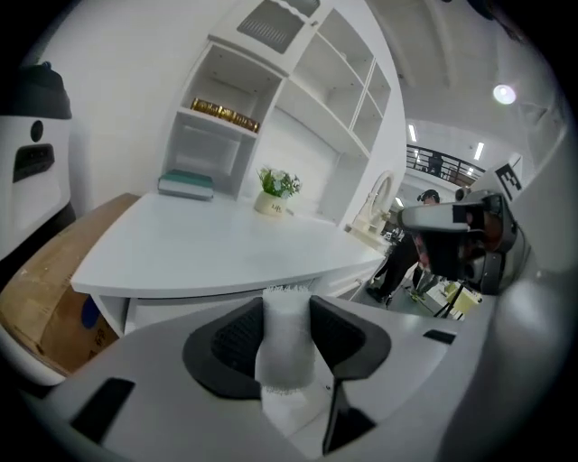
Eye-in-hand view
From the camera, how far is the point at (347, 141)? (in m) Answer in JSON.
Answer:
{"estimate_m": 0.659}
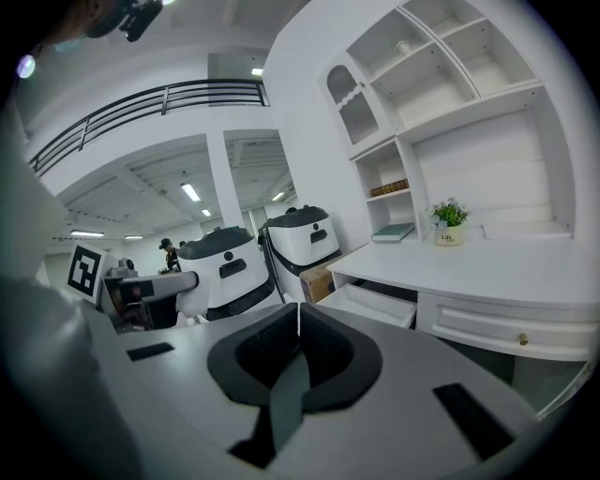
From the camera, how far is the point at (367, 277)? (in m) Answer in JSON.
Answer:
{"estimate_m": 0.457}
